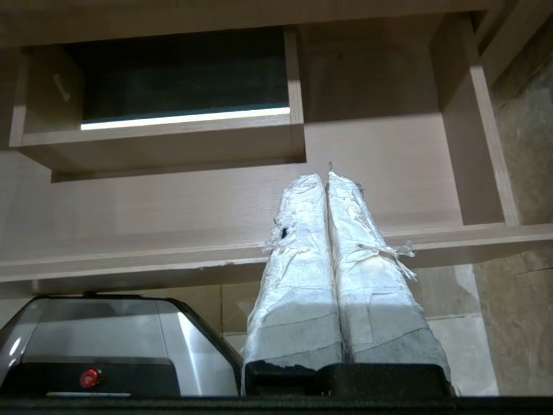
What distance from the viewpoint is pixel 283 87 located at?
683 millimetres

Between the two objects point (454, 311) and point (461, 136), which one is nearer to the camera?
point (461, 136)

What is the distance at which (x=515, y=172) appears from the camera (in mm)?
625

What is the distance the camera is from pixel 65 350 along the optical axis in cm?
57.5

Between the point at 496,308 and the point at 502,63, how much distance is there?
0.47 metres

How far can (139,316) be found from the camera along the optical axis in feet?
1.92

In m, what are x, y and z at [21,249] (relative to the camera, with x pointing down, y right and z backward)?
(0.069, -0.415, -0.612)

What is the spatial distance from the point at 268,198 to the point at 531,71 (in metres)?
0.47

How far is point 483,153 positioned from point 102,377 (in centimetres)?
65.3

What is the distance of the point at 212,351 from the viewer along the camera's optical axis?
57.4 centimetres

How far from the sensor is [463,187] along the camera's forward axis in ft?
1.90

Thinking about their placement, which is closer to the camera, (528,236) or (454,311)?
(528,236)

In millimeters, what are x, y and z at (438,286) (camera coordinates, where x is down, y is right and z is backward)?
(174, 358, -801)

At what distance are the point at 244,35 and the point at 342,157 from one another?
1.051ft

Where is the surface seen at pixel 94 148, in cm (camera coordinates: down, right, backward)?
(-8.8, -27.1, -55.8)

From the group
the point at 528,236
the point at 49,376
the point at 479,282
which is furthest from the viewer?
the point at 479,282

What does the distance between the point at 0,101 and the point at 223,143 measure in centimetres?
43.4

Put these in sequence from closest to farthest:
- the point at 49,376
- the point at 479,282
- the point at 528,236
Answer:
the point at 528,236, the point at 49,376, the point at 479,282

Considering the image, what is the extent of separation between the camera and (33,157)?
573mm

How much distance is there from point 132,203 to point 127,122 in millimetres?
166

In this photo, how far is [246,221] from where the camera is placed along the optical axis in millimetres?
609

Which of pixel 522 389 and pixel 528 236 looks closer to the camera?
pixel 528 236

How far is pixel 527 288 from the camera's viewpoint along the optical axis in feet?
2.03
